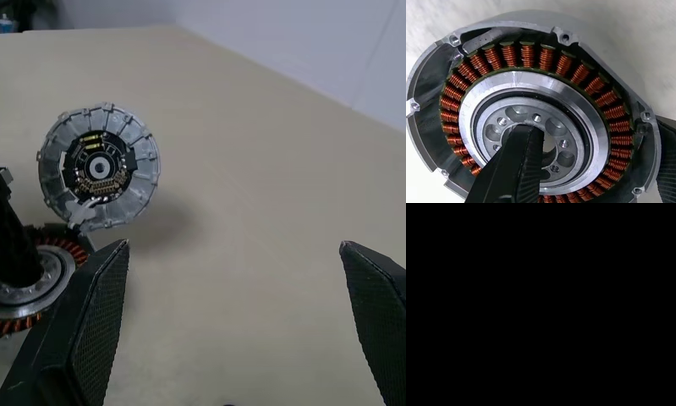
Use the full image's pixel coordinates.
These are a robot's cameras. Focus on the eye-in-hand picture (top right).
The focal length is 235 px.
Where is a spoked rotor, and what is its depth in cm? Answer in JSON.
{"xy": [527, 57], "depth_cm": 7.5}
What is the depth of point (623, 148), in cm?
8.4
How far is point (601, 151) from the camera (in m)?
0.09
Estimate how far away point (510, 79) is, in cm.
7.8
